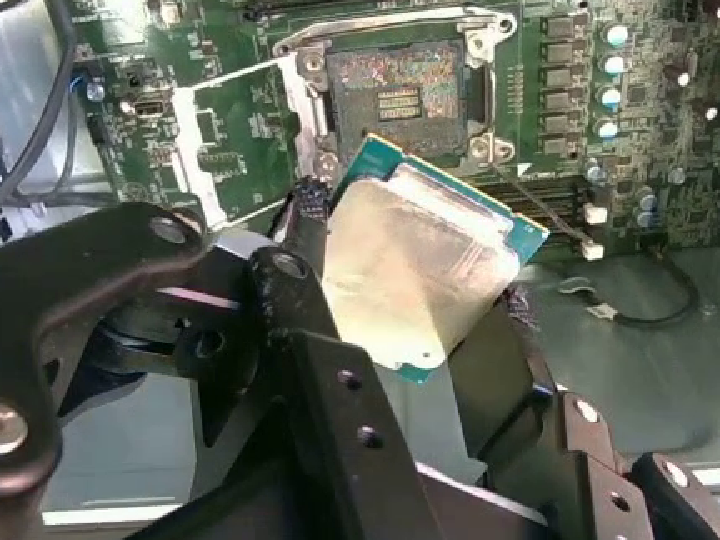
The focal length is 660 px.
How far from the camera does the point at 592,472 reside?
0.095m

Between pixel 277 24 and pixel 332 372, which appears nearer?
pixel 332 372

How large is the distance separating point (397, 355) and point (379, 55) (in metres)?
0.171

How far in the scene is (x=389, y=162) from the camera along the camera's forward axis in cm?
13.4

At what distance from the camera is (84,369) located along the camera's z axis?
0.097m

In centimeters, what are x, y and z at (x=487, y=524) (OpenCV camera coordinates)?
(1.7, 3.3, 8.4)

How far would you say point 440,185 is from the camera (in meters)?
0.136

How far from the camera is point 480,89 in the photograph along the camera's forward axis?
29.4 centimetres

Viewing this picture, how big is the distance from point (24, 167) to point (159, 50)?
77 mm

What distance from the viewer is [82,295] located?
0.269 ft

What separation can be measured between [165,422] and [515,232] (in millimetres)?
187

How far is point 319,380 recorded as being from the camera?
82mm

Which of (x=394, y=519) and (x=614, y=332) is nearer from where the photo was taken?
(x=394, y=519)

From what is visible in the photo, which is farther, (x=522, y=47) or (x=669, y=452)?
(x=522, y=47)

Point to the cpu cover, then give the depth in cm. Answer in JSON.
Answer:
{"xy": [232, 124], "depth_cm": 30.7}

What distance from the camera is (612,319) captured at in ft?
0.997

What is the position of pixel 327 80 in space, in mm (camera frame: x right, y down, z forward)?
(-14, -82, 292)

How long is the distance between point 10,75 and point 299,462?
0.302 meters
